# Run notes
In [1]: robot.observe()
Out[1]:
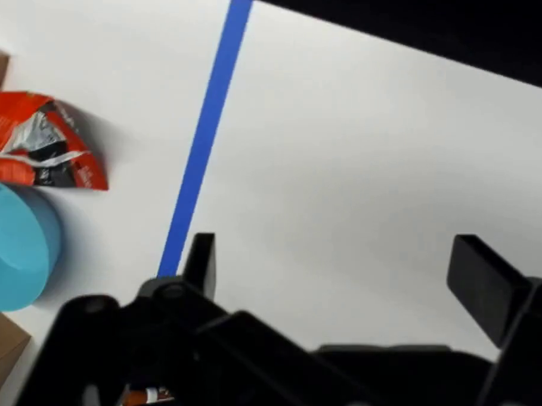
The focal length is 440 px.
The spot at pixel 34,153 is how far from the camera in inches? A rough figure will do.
~18 inches
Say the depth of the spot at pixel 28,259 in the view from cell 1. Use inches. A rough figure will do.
~22 inches
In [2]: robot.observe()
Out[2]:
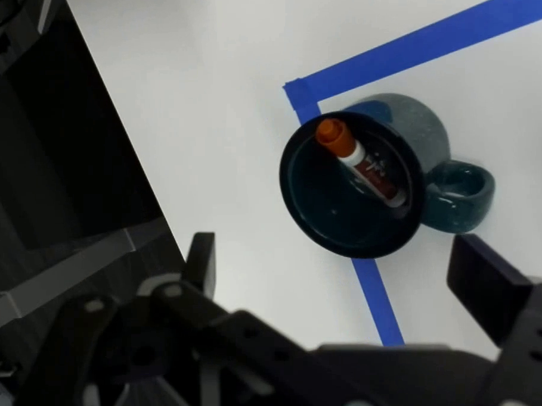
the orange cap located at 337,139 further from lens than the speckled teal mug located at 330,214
no
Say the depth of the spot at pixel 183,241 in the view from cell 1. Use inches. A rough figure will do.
~20 inches
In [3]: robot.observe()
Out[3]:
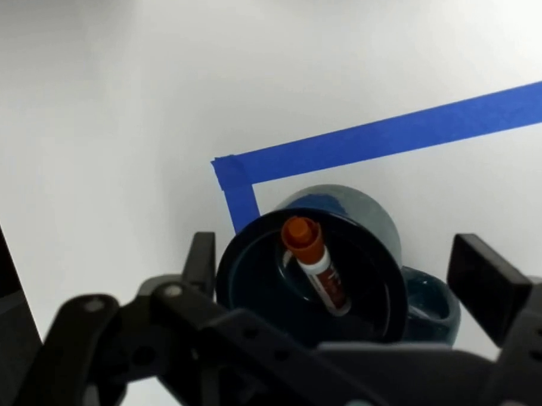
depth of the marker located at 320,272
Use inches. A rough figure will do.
~9 inches
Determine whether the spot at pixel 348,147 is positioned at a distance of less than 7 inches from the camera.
no
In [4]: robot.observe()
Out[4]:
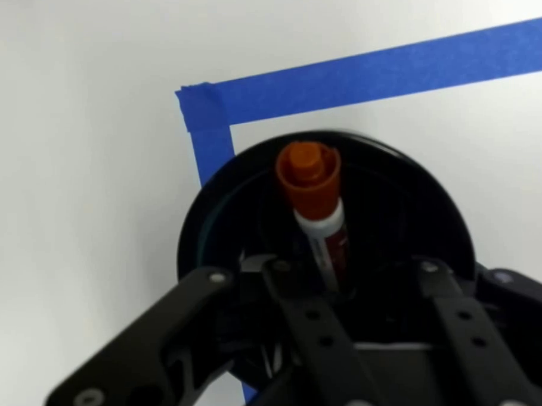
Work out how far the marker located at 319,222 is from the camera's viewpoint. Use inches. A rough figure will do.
~5 inches
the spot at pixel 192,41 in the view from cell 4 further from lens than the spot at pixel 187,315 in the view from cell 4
yes
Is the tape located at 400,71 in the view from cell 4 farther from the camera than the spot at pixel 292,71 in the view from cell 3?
no
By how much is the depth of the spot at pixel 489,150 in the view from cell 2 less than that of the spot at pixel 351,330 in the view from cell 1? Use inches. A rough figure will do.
7 inches
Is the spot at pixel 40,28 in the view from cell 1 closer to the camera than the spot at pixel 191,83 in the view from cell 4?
no
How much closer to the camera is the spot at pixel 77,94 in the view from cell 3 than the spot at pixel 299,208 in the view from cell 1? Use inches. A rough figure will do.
5 inches
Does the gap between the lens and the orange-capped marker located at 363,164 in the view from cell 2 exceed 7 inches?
yes
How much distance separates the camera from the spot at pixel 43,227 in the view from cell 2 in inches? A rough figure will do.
~41 inches
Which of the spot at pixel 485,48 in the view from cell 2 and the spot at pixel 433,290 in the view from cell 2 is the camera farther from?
the spot at pixel 433,290 in the view from cell 2
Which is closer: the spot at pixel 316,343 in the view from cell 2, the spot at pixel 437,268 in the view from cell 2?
the spot at pixel 437,268 in the view from cell 2
